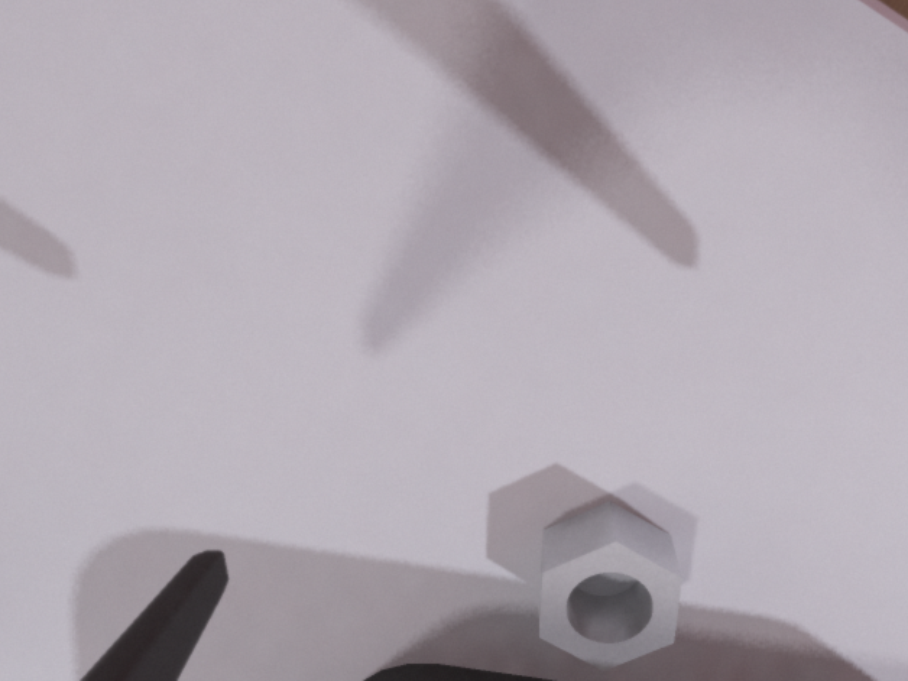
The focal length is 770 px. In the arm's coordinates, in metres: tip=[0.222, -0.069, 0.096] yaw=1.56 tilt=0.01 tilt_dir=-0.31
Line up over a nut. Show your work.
Nut: pixel (618, 615)
Where the gripper would land: (582, 412)
Offset right in the image ≈ 0.006 m
Offset up in the image ≈ -0.041 m
Image right, in the arm's axes = (cos(yaw), sin(yaw)) = (cos(1.56), sin(1.56)) = (0.011, 1.000)
Image up, in the arm's axes = (-sin(yaw), cos(yaw)) = (-1.000, 0.011)
Move = offset right × image right + offset up × image up = 0.006 × (0.011, 1.000) + (-0.041) × (-1.000, 0.011) = (0.041, 0.006) m
Goal = tip + move = (0.222, -0.069) + (0.041, 0.006) = (0.263, -0.063) m
Distance to move = √(0.041² + 0.006²) = 0.041 m
Lined up before the move (within 0.02 m)? 0.041 ≥ 0.02, so no
